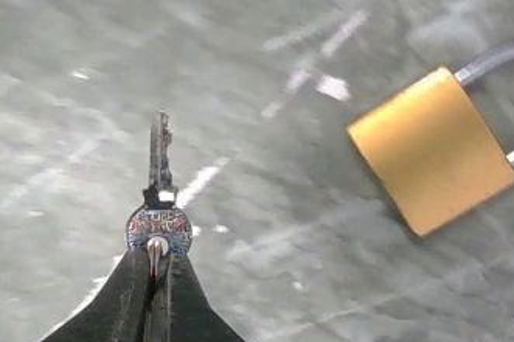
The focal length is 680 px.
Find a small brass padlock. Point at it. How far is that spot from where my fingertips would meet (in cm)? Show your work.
Where the fingertips would meet: at (159, 268), depth ≈ 14.9 cm
Small brass padlock: at (427, 143), depth ≈ 18.0 cm
Ahead = object depth − fingertip depth = 18.0 − 14.9 = 3.1 cm
Right of the fingertips ≈ 7.0 cm
Down from the fingertips ≈ -2.9 cm
Straight-line distance = √(ahead² + right² + down²) = √(3.1² + 7.0² + (-2.9)²) = 8.2 cm
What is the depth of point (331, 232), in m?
0.20
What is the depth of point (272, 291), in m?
0.21
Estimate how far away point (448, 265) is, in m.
0.20
